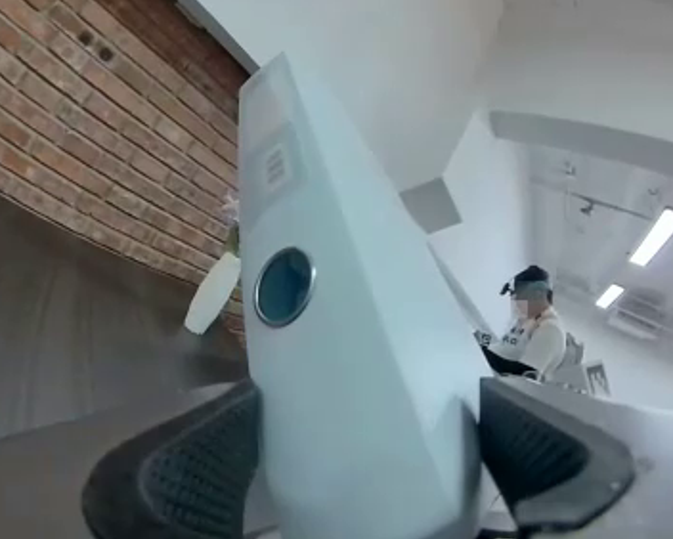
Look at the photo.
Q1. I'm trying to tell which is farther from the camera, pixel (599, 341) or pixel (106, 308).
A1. Pixel (599, 341)

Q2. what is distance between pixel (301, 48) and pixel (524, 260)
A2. ~4.17 m

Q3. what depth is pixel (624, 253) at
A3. ~2.63 m

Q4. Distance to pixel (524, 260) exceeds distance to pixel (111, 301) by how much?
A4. ~3.15 m

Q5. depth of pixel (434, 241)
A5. ~1.63 m

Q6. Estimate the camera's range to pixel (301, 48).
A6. ~0.73 m

